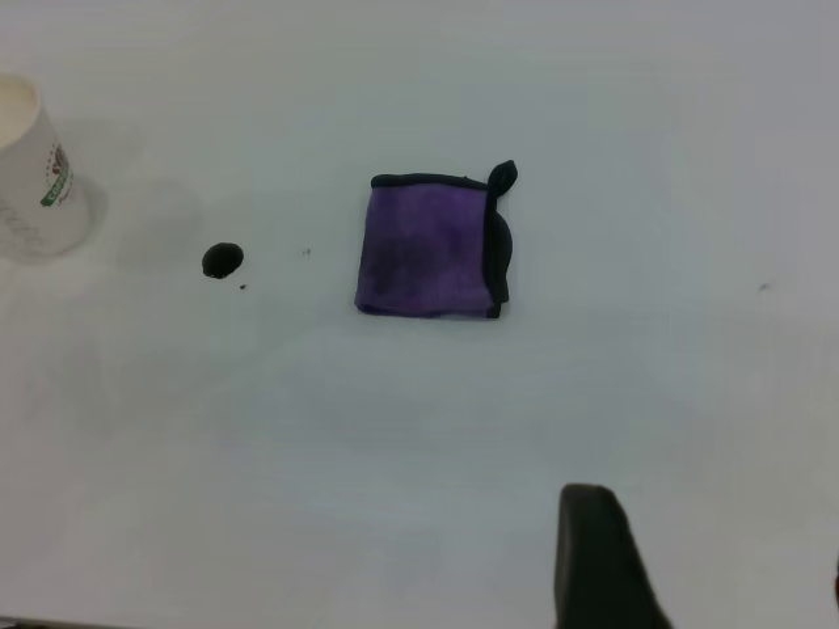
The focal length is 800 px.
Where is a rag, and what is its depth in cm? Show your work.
Position in the image: (431, 247)
Endpoints: (364, 232), (512, 242)
Size in the image = √((512 - 364)² + (242 - 232)²) = 148 px
True size ≈ 11.1 cm
Distance from the camera = focal length × true size / size in the image = 800 × 11.1 / 148 = 60.0 cm
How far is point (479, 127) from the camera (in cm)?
66.1
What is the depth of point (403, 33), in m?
0.732
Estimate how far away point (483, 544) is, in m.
0.481
